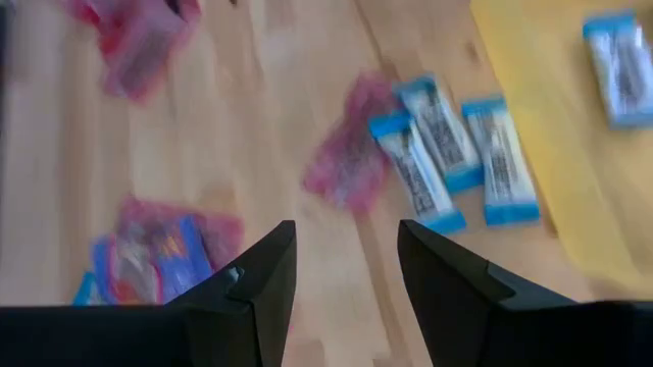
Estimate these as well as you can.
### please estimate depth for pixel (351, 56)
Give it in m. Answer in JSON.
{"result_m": 0.285}

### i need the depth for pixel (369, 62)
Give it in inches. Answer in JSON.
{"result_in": 11.0}

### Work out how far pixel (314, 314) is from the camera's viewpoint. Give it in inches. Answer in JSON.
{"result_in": 9.2}

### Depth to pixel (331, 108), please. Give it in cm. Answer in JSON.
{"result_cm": 27.4}

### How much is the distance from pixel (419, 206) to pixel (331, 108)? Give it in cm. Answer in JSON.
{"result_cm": 10.8}

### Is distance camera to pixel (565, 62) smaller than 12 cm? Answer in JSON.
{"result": false}

